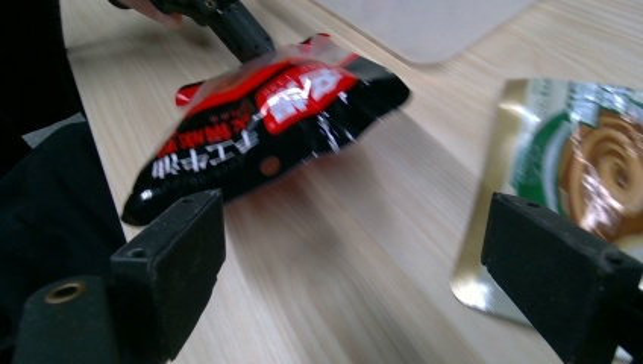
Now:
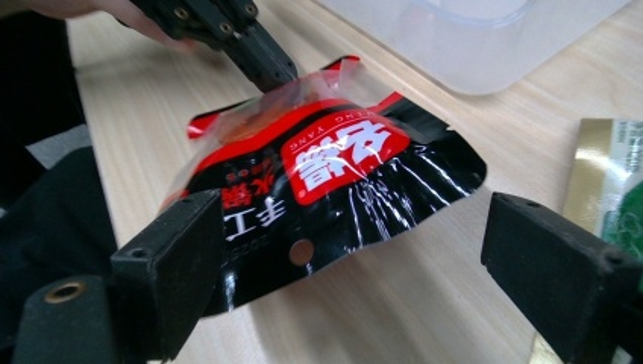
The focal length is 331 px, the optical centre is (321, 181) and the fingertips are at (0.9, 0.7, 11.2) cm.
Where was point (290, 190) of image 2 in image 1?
[262, 124]
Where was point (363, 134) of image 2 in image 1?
[322, 78]
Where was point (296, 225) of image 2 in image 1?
[266, 148]
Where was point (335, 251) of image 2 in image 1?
[296, 162]
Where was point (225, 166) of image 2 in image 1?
[209, 113]
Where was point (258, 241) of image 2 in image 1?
[236, 163]
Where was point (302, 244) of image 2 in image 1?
[271, 161]
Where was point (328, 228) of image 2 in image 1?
[291, 147]
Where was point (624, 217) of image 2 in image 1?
[532, 150]
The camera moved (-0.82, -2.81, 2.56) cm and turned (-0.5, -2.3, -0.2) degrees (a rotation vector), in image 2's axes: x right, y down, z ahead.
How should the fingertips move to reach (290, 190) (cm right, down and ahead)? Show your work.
Match in image 1: (262, 124)
Lens distortion: small
Corrected for the turn = (262, 124) rotated by (0.5, 2.3, 0.2) degrees = (276, 121)
Disparity in y = 121 - 190 = -69 px
Pixels from centre = 121 - 181 = -60 px
Depth = (focal length × move down - pixels from centre × move ahead) / disparity = (331 × (-2.81) - (-60) × 2.56) / (-69) = (-930.11 - (-153.6)) / (-69) = -776.51 / (-69) = 11.3 cm
Right of the camera = (x - centre x) × depth / focal length = (290 - 321) × 11.3 / 331 = -1.1 cm
Down from the camera = (y - centre y) × depth / focal length = (190 - 181) × 11.3 / 331 = 0.3 cm
From the fingertips = (right, down, depth) - fingertips = (-1.1, 0.3, 11.3) - (0.9, 0.7, 11.2) = (-2.0, -0.4, 0.1) cm
Would closing now pinch that exact spot? yes
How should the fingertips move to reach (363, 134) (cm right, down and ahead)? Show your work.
Match in image 1: (322, 78)
Lens distortion: small
Corrected for the turn = (322, 78) rotated by (0.5, 2.3, 0.2) degrees = (336, 75)
Disparity in y = 75 - 134 = -59 px
Pixels from centre = 75 - 181 = -106 px
Depth = (focal length × move down - pixels from centre × move ahead) / disparity = (331 × (-2.81) - (-106) × 2.56) / (-59) = (-930.11 - (-271.36)) / (-59) = -658.75 / (-59) = 11.2 cm
Right of the camera = (x - centre x) × depth / focal length = (363 - 321) × 11.2 / 331 = 1.4 cm
Down from the camera = (y - centre y) × depth / focal length = (134 - 181) × 11.2 / 331 = -1.6 cm
From the fingertips = (right, down, depth) - fingertips = (1.4, -1.6, 11.2) - (0.9, 0.7, 11.2) = (0.5, -2.3, 0.0) cm
Would closing now pinch that exact spot? no
